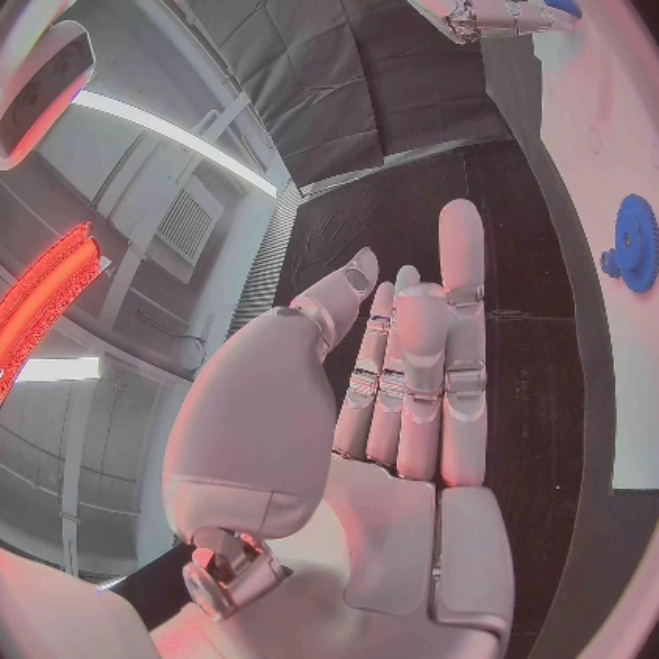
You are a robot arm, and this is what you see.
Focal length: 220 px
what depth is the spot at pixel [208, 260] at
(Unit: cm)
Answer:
Around 172.3 cm.
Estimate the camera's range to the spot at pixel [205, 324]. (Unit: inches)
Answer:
I'd say 62.0 in.
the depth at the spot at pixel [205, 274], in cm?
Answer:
Looks like 170.2 cm.
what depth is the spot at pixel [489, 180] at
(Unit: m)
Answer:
Estimated at 0.703 m.
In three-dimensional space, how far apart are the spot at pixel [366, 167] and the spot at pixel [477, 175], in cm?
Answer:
About 61.5 cm.
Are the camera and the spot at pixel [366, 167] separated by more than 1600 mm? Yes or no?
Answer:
No.
